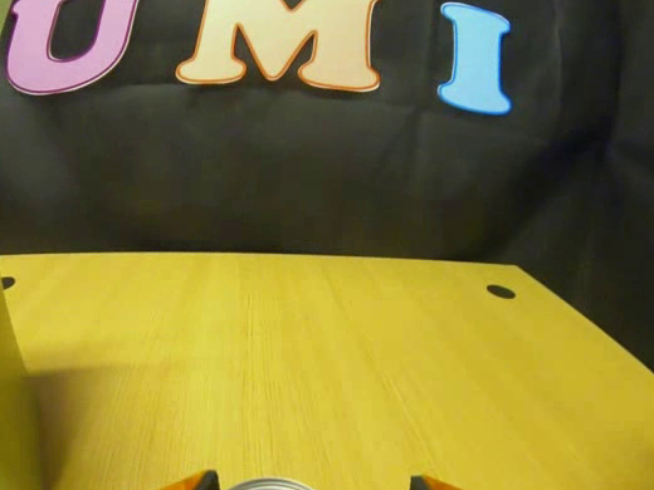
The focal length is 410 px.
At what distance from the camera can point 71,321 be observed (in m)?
0.37

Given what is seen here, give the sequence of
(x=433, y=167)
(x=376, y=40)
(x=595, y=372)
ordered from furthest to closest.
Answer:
(x=433, y=167)
(x=376, y=40)
(x=595, y=372)

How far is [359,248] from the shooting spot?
77.0cm

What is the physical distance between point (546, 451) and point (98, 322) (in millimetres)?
472

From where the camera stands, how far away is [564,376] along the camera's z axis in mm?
371

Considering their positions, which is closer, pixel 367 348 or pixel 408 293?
pixel 367 348

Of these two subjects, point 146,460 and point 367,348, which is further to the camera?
point 367,348

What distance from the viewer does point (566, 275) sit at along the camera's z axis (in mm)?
714

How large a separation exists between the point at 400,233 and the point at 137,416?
61.7 centimetres

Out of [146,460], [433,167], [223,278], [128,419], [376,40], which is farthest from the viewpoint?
[433,167]

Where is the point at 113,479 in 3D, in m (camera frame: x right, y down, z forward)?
(-0.144, 0.169, 0.191)

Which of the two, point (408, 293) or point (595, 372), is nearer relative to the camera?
point (595, 372)

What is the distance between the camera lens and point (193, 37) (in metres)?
0.56

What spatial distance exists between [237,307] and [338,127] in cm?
40.2

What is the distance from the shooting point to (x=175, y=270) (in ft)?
1.78

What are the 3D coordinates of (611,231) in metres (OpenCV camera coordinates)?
(0.567, -0.060, 0.653)

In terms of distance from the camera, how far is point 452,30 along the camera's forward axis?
61.9 centimetres

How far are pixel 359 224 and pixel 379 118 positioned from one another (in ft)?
0.75

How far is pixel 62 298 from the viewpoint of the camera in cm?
42.1

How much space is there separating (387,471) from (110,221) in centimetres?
65.3

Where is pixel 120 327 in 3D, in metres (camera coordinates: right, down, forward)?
(-0.223, 0.092, 0.378)

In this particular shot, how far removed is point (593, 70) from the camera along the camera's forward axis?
2.027 feet

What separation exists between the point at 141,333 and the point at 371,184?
19.62 inches
